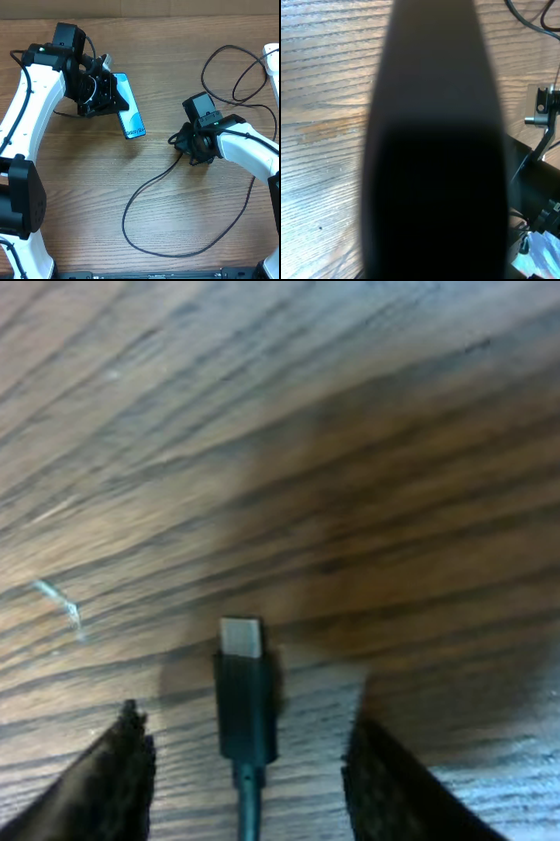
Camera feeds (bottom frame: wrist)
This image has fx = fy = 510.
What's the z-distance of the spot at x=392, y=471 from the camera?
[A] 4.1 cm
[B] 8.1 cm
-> B
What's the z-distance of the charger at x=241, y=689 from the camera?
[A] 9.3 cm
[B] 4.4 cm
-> A
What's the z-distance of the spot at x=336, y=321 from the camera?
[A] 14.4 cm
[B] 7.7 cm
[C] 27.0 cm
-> B
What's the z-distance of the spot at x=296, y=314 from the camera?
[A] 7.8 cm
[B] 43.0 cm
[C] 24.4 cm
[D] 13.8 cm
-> A
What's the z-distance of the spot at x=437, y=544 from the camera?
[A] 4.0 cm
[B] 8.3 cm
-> B
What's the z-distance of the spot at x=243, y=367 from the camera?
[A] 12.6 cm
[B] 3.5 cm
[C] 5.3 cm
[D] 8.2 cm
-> D
